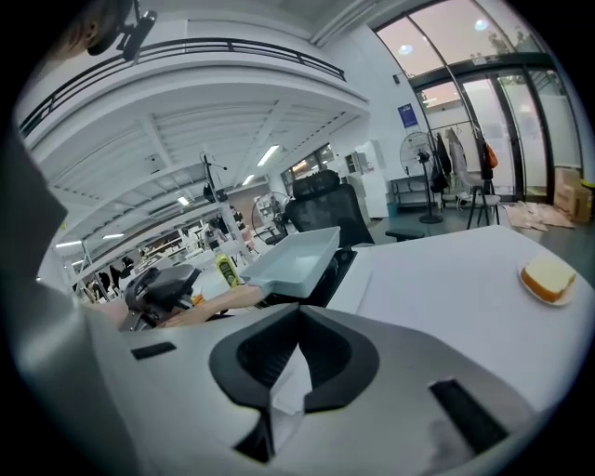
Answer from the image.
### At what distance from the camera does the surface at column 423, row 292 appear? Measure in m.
0.22

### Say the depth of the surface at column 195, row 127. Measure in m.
1.68

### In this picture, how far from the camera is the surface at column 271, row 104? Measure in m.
1.88

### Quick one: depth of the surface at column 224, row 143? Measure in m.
2.62

